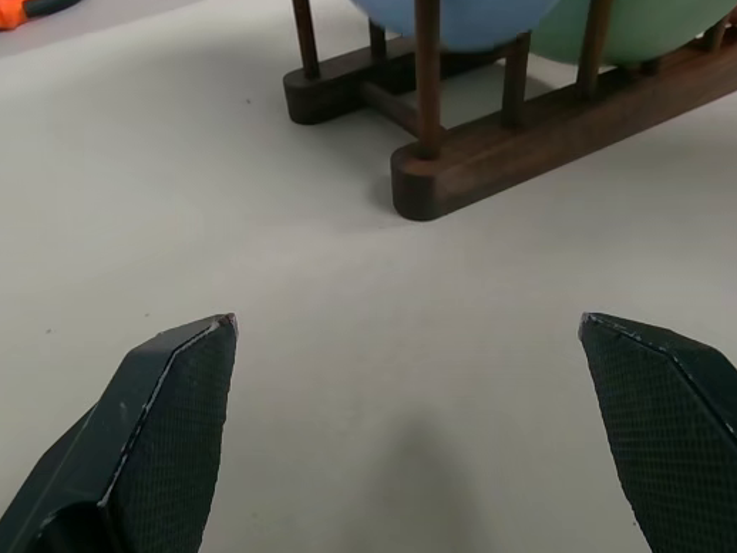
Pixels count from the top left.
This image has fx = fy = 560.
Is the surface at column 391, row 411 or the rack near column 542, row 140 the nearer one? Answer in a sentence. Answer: Of the rack near column 542, row 140 and the surface at column 391, row 411, the one nearer the lens is the surface at column 391, row 411.
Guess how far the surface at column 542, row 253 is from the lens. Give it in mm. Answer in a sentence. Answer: Looking through the camera, the surface at column 542, row 253 is about 184 mm away.
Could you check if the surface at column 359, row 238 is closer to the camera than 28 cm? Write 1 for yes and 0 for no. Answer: 1
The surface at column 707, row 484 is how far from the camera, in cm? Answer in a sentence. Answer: The surface at column 707, row 484 has a depth from the camera of 6.7 cm.
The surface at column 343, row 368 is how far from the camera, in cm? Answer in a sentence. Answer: In camera coordinates, the surface at column 343, row 368 has a depth of 15.3 cm.
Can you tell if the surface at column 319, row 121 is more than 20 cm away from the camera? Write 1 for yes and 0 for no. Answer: 1
